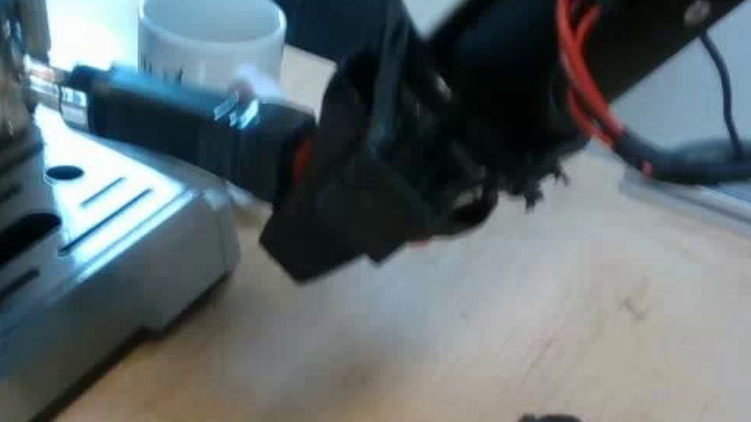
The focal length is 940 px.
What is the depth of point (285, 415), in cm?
41.6
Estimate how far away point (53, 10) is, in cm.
72.0
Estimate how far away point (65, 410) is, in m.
0.404
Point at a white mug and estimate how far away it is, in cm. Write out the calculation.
Pixel: (202, 28)
Edges: (140, 25), (282, 45)
Apparent span = √((282 - 140)² + (45 - 25)²) = 143 px
Real span ≈ 7.6 cm
Distance from the camera = focal length × real span / apparent span = 940 × 7.6 / 143 = 50.0 cm
